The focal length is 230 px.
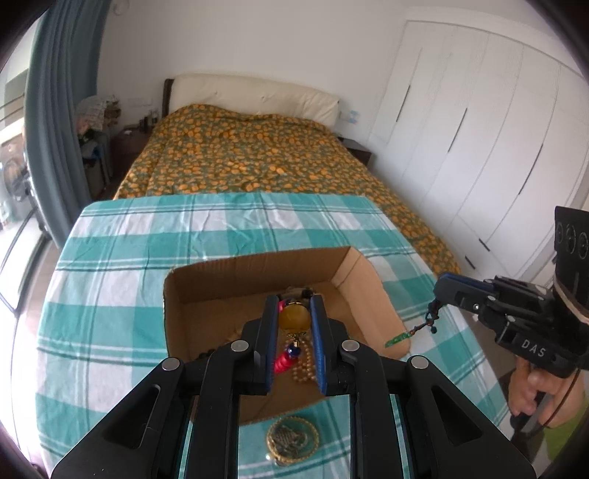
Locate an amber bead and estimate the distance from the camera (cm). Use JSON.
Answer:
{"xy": [294, 318], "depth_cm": 11.7}

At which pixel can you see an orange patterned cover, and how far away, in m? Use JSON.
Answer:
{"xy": [250, 158], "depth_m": 1.435}

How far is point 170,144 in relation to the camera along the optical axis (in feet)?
4.499

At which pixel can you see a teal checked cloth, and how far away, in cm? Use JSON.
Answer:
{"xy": [121, 258], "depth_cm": 34.2}

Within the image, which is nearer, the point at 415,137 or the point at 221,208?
the point at 221,208

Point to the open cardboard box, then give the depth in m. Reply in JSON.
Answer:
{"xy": [257, 269], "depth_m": 0.321}

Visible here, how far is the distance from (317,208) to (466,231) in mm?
1705

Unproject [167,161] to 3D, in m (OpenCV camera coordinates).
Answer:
(-0.797, -0.529, 1.224)

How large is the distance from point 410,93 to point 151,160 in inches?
99.29

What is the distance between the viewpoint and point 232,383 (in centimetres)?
6.2

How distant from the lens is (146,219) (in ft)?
1.425

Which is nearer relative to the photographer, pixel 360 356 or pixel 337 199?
pixel 360 356

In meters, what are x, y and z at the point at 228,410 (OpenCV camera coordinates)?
(-0.018, 0.047, 0.049)

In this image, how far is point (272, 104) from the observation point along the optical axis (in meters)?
1.821

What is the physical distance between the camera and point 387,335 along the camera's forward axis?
30.5 cm

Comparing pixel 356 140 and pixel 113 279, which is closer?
pixel 113 279

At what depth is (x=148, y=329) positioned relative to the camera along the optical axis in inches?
10.65

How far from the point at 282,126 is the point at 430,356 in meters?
1.985

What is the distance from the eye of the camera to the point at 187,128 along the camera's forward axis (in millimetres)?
1473

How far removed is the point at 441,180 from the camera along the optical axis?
1731 millimetres

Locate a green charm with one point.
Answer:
(399, 338)

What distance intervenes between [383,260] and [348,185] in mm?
1018
